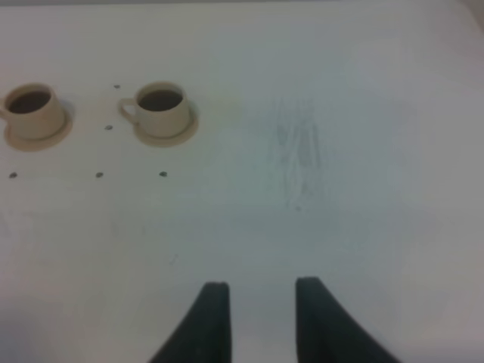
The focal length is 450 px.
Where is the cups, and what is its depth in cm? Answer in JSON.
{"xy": [32, 113], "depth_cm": 47.3}
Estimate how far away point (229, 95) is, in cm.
55.5
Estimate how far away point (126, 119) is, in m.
0.53
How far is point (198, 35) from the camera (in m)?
0.64
